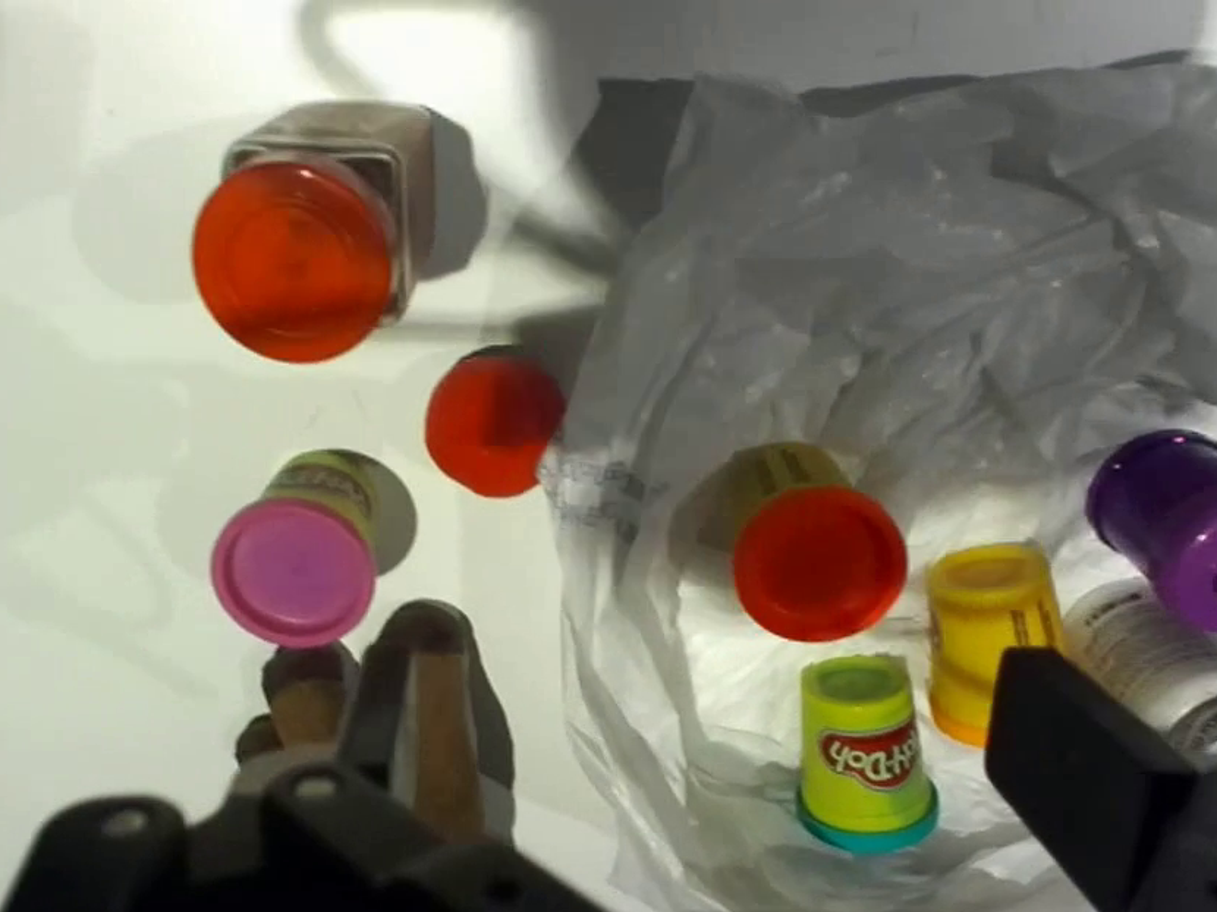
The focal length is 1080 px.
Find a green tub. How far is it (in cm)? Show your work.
Location: (862, 749)
Edges: (866, 654), (866, 855)
Span in the image = 855 - 654 = 201 px
Actual span ≈ 7.1 cm
Distance from the camera = focal length * actual span / span in the image = 1080 * 7.1 / 201 = 38.1 cm
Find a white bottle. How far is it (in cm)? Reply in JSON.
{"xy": [1151, 669], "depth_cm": 32.9}
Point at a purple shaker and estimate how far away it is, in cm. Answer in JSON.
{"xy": [1203, 530], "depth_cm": 30.6}
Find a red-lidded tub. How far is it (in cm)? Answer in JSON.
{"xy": [818, 566], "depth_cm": 32.2}
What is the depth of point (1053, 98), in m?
0.29
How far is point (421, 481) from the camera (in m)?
0.38
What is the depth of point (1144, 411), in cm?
34.3
